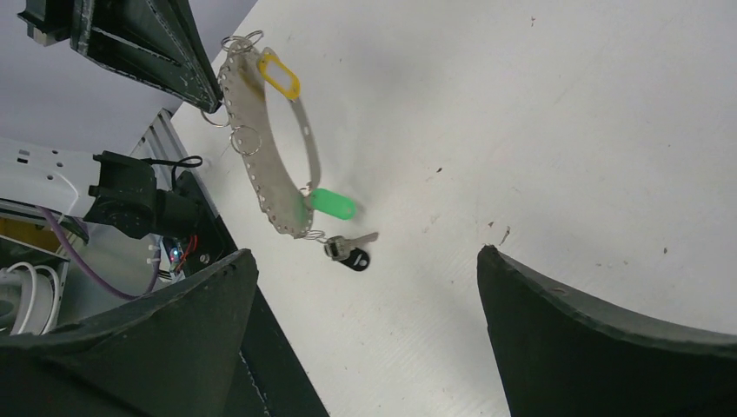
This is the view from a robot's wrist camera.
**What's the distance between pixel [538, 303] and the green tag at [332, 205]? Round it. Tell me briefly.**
It's about 0.31 m.

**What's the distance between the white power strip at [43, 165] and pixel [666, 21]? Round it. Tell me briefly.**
It's about 0.61 m.

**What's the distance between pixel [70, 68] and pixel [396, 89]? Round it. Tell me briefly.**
It's about 0.56 m.

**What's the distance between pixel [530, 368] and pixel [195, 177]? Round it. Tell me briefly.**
It's about 0.59 m.

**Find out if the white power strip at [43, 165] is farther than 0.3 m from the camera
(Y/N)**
Y.

